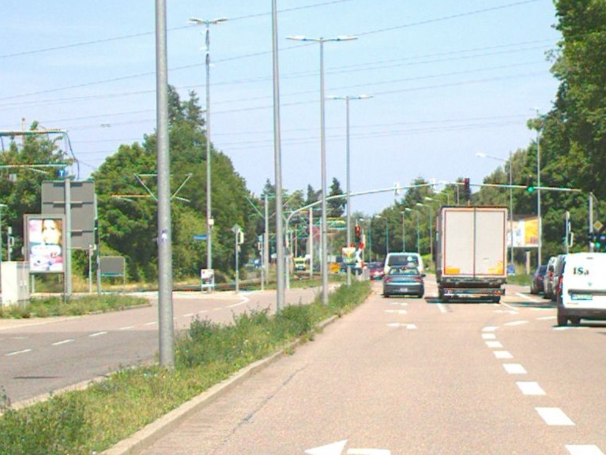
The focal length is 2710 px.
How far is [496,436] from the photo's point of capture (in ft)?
78.3

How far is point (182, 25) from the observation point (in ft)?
107

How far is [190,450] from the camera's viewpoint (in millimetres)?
21504

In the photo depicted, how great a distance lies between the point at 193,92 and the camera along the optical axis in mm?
32552

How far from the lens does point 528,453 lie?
2157cm
